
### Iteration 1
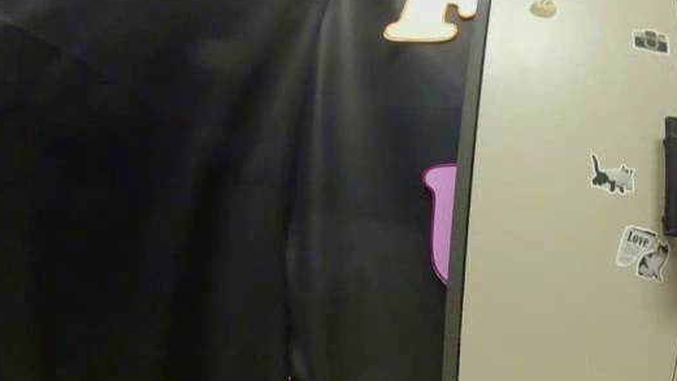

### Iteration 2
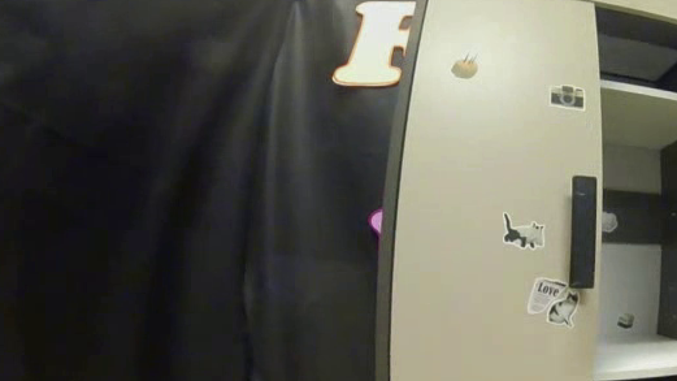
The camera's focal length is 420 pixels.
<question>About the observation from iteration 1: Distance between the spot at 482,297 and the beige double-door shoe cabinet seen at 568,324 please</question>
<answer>9.8cm</answer>

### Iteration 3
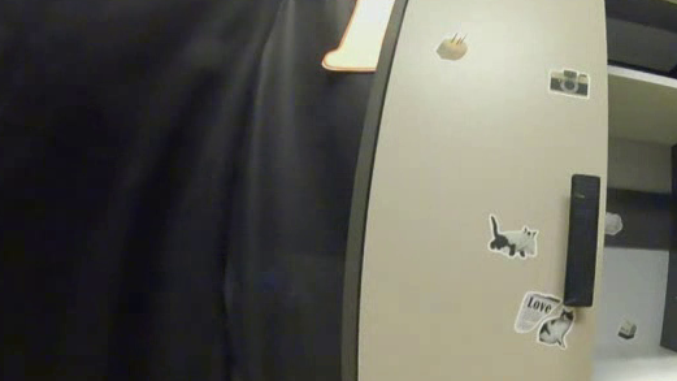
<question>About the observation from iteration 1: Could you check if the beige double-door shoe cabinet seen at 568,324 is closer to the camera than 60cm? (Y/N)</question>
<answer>Y</answer>

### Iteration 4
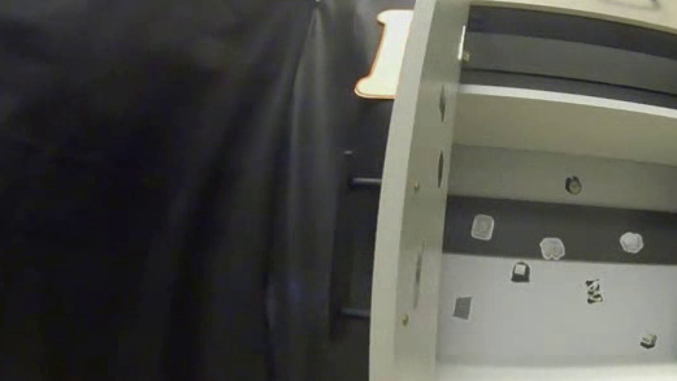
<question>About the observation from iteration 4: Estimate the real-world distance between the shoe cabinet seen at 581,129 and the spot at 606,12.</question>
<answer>20.6cm</answer>
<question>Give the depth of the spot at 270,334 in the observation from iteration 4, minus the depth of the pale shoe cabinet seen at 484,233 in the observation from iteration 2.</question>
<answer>46.1cm</answer>
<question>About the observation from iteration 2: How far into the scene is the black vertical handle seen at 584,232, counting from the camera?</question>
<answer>38.7cm</answer>
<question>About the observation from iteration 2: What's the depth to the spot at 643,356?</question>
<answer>44.0cm</answer>
